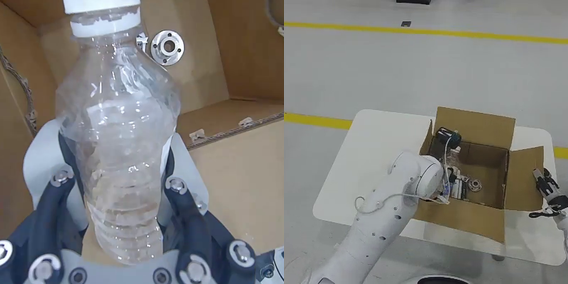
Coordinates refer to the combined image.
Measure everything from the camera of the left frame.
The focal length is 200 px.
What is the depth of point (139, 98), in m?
0.092
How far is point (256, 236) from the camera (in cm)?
22.5
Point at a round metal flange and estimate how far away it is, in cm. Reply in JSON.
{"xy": [169, 48], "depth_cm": 33.7}
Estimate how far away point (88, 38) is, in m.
0.089
